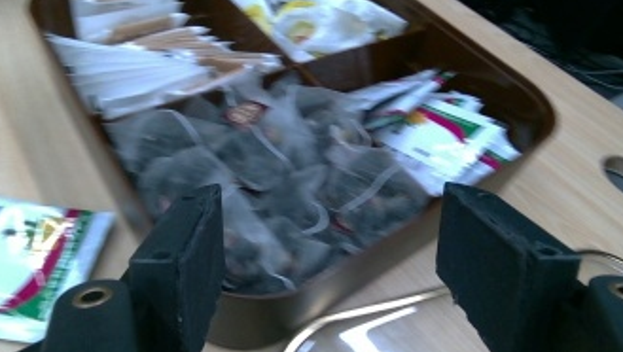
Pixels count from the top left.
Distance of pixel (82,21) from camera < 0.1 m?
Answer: no
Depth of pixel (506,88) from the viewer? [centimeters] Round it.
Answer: around 29 cm
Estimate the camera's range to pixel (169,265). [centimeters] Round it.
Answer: around 7 cm
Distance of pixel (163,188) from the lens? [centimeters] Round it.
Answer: around 18 cm
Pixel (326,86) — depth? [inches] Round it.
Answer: around 11 in
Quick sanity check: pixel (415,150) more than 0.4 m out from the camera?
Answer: no
